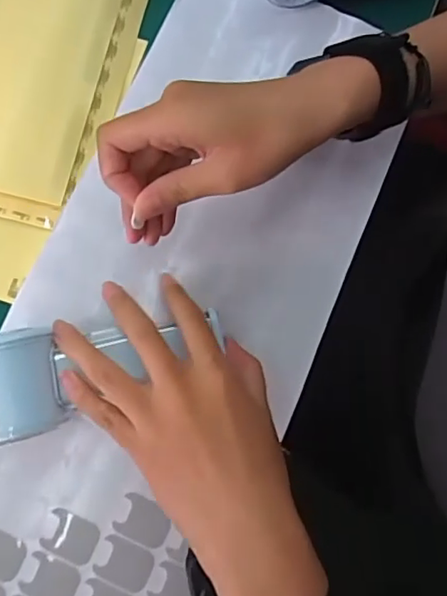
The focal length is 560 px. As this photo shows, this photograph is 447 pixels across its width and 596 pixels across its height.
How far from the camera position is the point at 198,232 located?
1.317 ft

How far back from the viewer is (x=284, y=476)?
0.31m

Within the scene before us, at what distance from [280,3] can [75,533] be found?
1.283 ft

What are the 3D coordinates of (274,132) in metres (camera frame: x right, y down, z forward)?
(0.026, -0.088, 0.286)

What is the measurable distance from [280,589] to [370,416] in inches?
11.80

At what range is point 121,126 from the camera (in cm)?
28.6

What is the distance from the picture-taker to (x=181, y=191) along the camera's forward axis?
304mm

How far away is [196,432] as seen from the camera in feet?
1.00

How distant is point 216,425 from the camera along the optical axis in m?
0.30

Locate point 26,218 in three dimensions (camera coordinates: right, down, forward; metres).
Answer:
(-0.140, -0.058, 0.388)

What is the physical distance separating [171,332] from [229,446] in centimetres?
8.0

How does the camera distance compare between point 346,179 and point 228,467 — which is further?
point 346,179

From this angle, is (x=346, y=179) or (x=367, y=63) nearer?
(x=367, y=63)

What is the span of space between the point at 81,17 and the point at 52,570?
1.279 feet

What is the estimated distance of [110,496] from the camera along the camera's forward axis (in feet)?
1.22

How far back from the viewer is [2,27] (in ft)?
1.32

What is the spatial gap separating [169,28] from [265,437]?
0.982ft

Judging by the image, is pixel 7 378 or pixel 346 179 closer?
pixel 7 378

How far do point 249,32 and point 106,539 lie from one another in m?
0.38

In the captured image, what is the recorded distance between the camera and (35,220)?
38.9 centimetres

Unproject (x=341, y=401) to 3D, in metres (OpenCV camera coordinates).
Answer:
(0.113, 0.095, 0.565)
